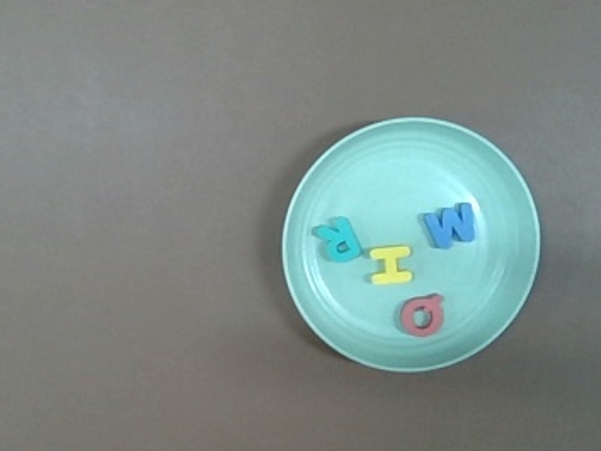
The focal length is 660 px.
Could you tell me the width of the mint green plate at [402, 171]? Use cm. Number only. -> 19.8
